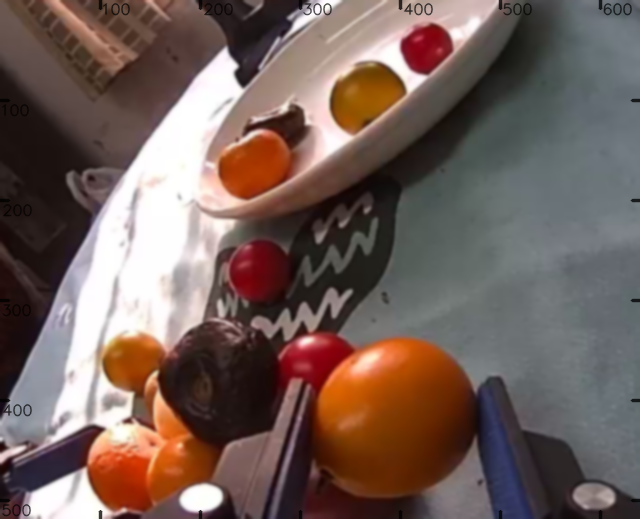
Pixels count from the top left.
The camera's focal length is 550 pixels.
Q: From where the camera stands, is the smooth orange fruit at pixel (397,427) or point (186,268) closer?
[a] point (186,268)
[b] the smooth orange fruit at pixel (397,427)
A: b
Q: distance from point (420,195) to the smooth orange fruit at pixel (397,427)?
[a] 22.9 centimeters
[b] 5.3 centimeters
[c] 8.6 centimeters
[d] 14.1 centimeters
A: d
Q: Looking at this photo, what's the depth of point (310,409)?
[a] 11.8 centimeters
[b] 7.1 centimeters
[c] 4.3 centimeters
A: a
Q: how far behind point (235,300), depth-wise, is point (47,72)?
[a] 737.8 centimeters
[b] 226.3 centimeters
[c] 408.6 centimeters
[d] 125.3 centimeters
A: d
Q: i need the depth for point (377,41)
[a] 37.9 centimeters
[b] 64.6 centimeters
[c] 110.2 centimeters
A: a
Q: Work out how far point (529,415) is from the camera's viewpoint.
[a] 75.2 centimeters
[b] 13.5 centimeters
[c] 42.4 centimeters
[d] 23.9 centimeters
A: b
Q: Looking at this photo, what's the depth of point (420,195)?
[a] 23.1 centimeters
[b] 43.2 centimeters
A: a
